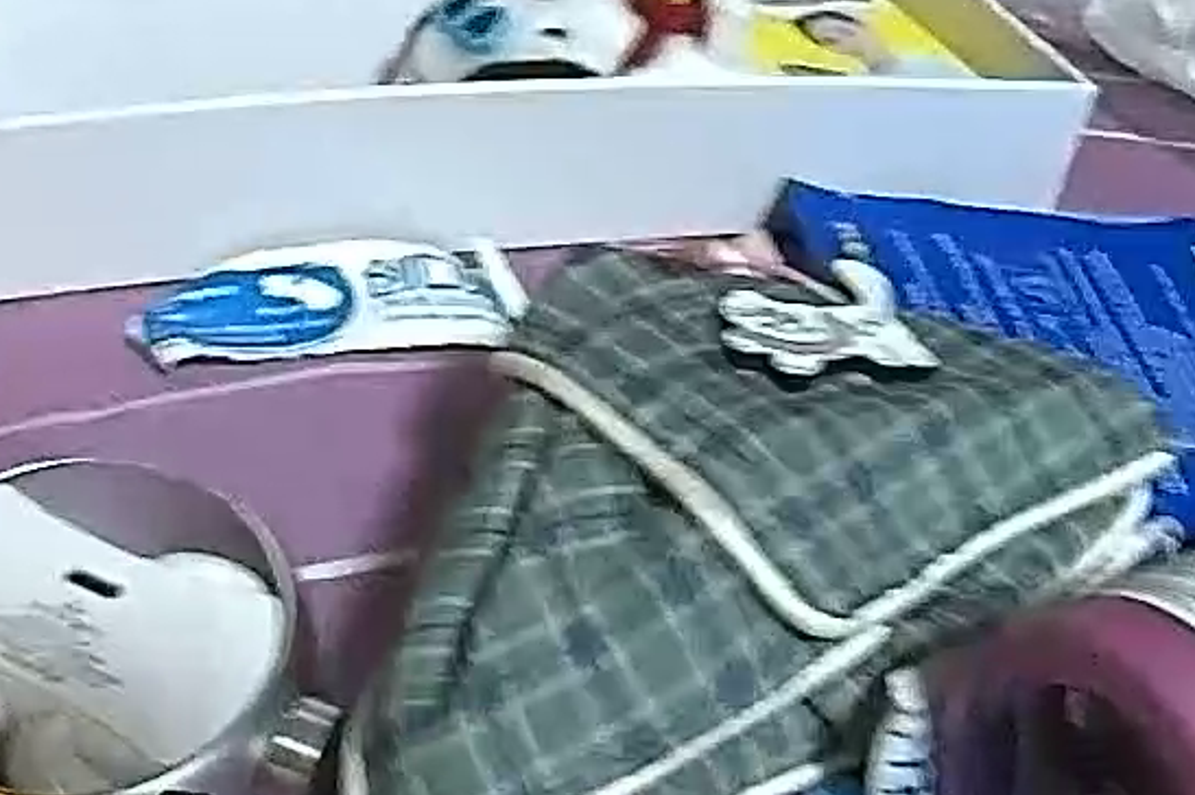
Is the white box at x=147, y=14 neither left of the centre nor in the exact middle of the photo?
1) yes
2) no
2)
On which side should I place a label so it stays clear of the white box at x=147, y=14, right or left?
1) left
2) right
2)
